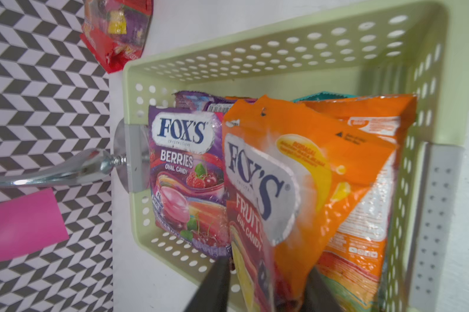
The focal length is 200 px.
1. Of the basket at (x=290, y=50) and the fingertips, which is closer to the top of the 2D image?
The basket at (x=290, y=50)
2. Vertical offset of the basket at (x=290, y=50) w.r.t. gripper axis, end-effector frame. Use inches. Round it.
3 inches up
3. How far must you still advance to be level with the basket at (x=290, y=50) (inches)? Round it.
About 4 inches
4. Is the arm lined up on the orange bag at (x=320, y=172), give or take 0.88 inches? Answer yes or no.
No
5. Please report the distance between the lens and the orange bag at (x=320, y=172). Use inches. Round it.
About 3 inches
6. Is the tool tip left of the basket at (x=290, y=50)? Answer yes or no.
Yes
